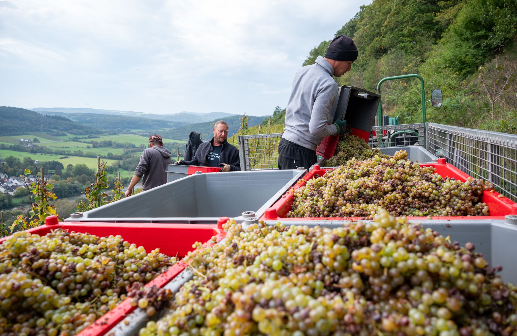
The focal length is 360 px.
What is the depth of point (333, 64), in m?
2.534
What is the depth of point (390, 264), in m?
0.931
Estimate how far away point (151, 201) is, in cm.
192.2
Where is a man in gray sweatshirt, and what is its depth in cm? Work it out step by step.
Position in the image: (314, 105)
Edges: (288, 169), (343, 35)
Span in the image = √((343 - 288)² + (169 - 35)²) = 145 px
True span ≈ 98.7 cm
Depth = focal length × true span / span in the image = 360 × 98.7 / 145 = 245.0 cm
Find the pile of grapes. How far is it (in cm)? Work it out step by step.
Position in the image: (388, 191)
Edges: (294, 191), (493, 188)
Span in the image = √((493 - 294)² + (191 - 188)²) = 199 px
True span ≈ 88.5 cm
Depth = focal length × true span / span in the image = 360 × 88.5 / 199 = 160.1 cm
